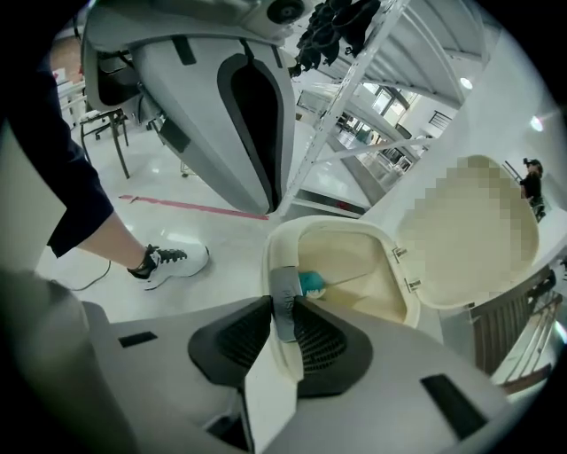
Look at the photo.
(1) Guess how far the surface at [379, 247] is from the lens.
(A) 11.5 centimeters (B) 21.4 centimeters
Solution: B
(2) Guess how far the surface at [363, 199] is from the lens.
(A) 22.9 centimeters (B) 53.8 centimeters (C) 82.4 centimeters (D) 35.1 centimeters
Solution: C
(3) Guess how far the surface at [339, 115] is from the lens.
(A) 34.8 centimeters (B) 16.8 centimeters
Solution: A
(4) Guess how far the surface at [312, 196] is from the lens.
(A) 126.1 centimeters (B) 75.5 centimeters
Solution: B
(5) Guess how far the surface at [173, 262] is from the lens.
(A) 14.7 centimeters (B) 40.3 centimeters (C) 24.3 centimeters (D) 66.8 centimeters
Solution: B
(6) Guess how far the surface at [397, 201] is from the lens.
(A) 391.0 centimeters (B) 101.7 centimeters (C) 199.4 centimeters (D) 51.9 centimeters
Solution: D
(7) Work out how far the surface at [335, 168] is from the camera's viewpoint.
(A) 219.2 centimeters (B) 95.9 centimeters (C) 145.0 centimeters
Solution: B
